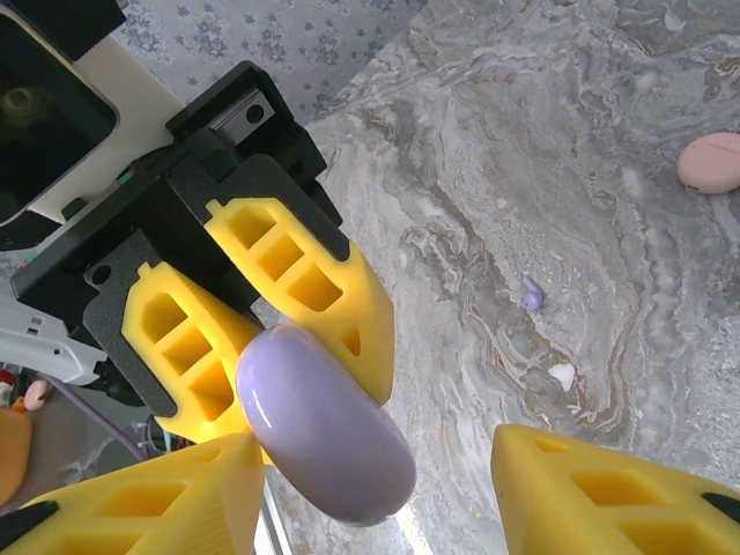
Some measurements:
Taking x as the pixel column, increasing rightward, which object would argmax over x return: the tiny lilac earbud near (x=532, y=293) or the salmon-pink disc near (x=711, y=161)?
The salmon-pink disc.
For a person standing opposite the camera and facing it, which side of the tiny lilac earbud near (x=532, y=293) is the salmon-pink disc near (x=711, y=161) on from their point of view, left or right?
Left.
